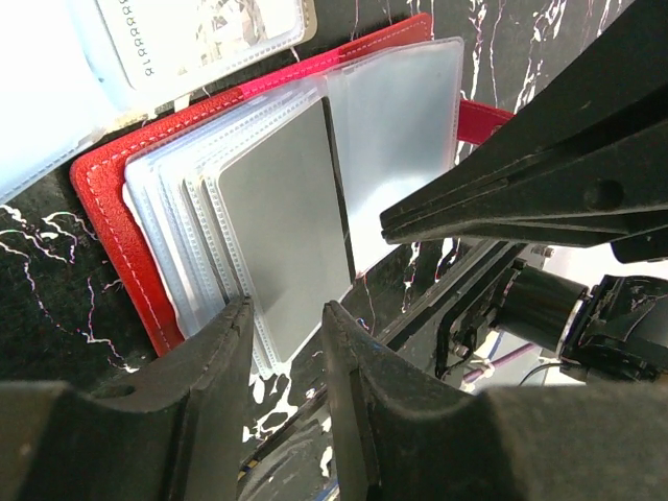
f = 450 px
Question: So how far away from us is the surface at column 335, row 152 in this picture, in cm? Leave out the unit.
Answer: 15.9

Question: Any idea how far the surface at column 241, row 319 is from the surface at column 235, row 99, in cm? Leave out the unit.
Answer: 6.6

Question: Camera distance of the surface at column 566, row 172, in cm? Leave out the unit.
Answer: 12.5

